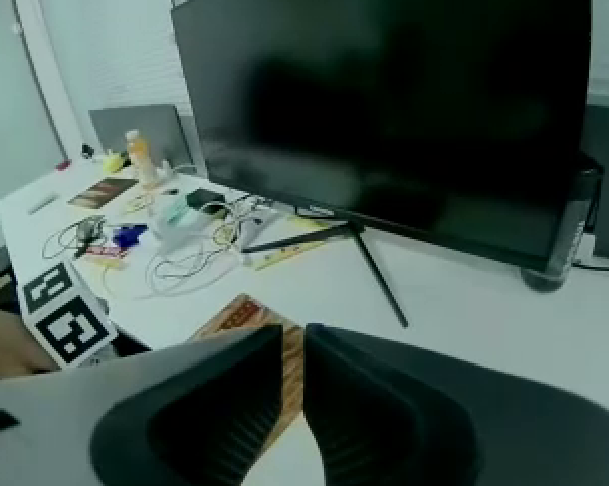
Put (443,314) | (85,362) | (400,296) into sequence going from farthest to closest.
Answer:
(400,296) → (443,314) → (85,362)

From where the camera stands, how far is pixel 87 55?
3.162 feet

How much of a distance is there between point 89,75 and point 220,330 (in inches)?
52.54

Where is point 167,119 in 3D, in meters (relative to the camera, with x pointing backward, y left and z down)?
(-0.816, 0.418, -0.364)

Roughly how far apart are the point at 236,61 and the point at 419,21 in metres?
0.287

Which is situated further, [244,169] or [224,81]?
[244,169]

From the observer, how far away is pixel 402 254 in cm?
52.0

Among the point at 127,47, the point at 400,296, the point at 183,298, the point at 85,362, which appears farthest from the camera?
the point at 127,47

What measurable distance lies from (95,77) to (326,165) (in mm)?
1252

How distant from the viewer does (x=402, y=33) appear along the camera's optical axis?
250 millimetres

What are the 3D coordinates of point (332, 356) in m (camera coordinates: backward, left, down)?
(-0.095, -0.009, 0.036)

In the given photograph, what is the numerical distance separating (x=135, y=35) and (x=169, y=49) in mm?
195

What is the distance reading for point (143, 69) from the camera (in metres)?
0.793

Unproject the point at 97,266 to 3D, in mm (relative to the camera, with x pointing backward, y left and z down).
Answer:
(-619, 469, 68)

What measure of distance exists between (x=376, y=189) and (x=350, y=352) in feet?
1.043

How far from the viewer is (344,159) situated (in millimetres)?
387

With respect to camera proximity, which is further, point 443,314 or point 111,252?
point 111,252

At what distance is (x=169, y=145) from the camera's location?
0.891m

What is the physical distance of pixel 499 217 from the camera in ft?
0.986

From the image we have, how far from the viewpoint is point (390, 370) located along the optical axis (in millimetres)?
80

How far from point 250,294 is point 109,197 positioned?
73.3cm

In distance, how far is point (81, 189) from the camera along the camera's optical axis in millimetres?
1012

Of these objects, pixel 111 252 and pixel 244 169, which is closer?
pixel 244 169
